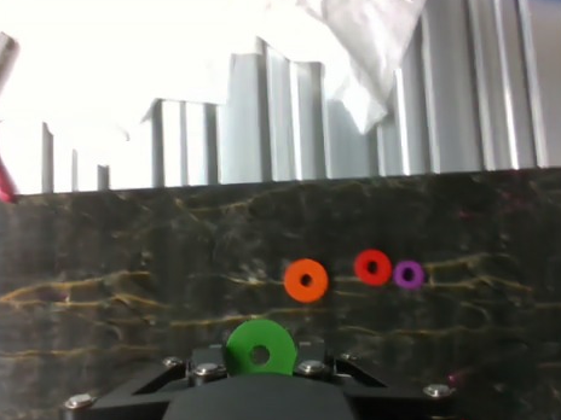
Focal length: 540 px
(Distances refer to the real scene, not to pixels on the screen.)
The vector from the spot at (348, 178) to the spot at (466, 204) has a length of 87 mm.
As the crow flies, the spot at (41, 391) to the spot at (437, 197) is 310 mm.
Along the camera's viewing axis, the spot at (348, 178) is 401 mm out.
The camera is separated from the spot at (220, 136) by 403 mm.
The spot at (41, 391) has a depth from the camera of 376 mm.
